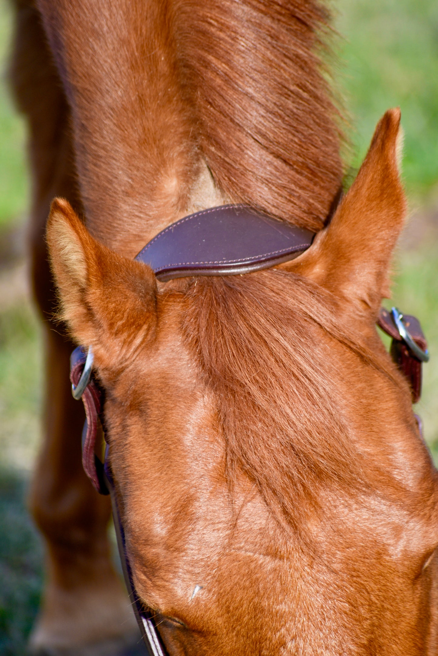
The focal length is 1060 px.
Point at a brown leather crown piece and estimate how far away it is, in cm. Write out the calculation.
Position in the image: (223, 244)
Edge pixels: (136, 256), (312, 233)
Span in pixels = sqrt((312 - 136)^2 + (256 - 233)^2) = 177 px
Real span ≈ 14.5 cm
Depth = focal length * real span / span in pixels = 1060 * 14.5 / 177 = 86.8 cm
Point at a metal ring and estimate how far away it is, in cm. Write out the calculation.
Position in the image: (408, 336)
Edge pixels: (391, 309), (424, 361)
Span in pixels = sqrt((424 - 391)^2 + (361 - 309)^2) = 62 px
Real span ≈ 5.5 cm
Depth = focal length * real span / span in pixels = 1060 * 5.5 / 62 = 94.0 cm
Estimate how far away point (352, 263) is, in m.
0.860
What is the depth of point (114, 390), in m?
0.849
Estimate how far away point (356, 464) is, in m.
0.775
